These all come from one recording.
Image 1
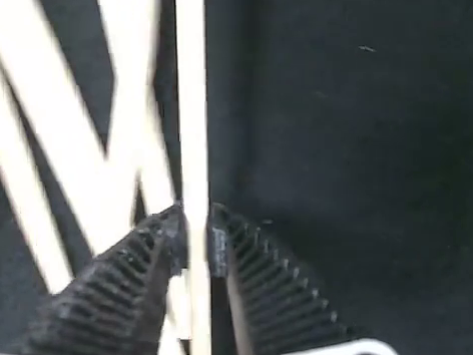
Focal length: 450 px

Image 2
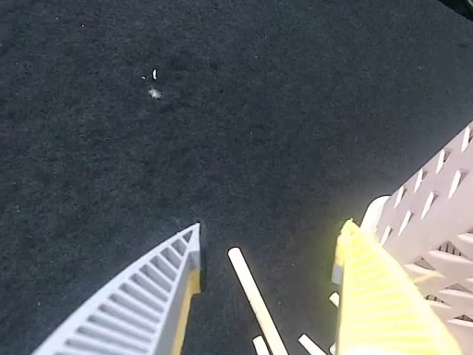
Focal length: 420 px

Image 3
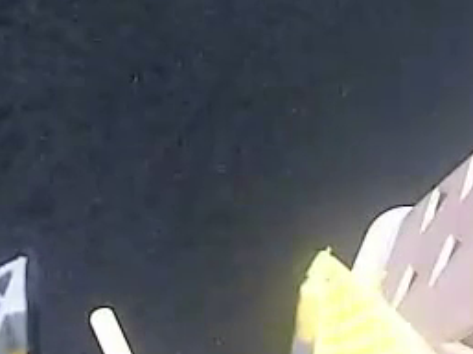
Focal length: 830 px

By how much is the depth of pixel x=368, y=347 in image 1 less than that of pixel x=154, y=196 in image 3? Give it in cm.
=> 13.8 cm.
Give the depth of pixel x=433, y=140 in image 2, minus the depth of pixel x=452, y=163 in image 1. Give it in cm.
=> 12.6 cm.
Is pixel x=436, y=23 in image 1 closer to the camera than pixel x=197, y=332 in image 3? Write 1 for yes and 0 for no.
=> 1
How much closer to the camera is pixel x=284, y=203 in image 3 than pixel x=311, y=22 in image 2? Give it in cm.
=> 7.0 cm.
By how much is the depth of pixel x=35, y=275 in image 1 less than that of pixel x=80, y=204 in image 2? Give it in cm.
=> 4.9 cm.
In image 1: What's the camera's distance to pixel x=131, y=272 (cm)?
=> 10.0 cm.
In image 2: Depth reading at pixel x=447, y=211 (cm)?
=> 14.2 cm.
